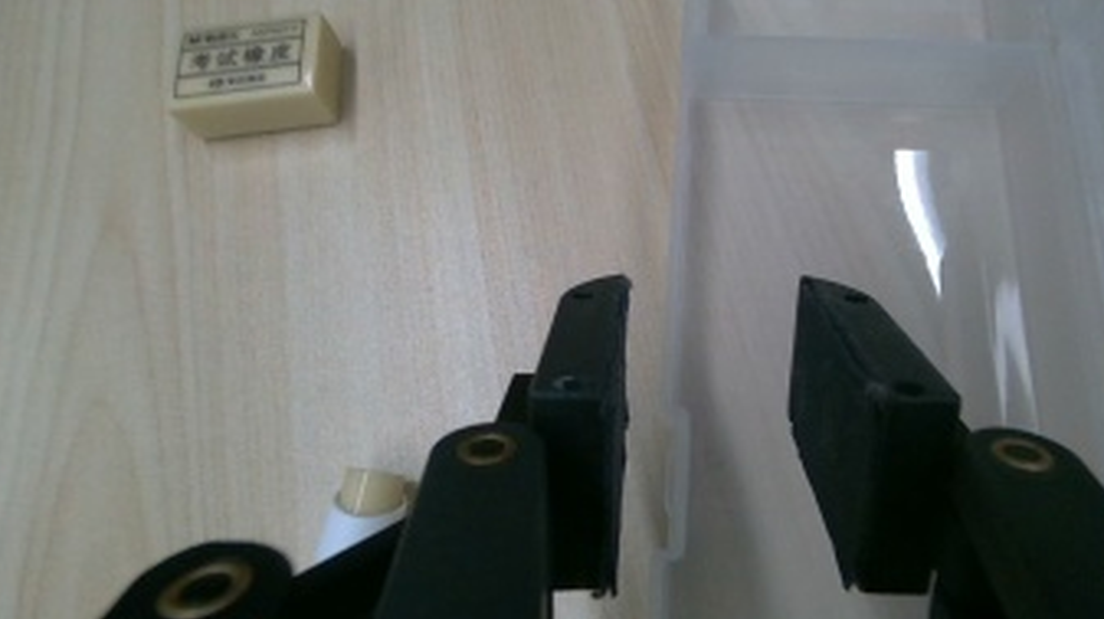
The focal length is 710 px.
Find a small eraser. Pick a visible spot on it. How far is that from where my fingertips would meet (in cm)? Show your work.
Where the fingertips would meet: pixel (697, 323), depth: about 11.2 cm
Small eraser: pixel (257, 70), depth: about 15.1 cm
Ahead = object depth - fingertip depth = 15.1 - 11.2 = 3.9 cm
Right of the fingertips: about -9.1 cm
Down from the fingertips: about -5.2 cm
Total distance = sqrt(ahead^2 + right^2 + down^2) = sqrt(3.9^2 + (-9.1)^2 + (-5.2)^2) = 11.2 cm
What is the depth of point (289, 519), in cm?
13.0
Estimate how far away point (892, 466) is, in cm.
7.1
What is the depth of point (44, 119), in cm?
16.4
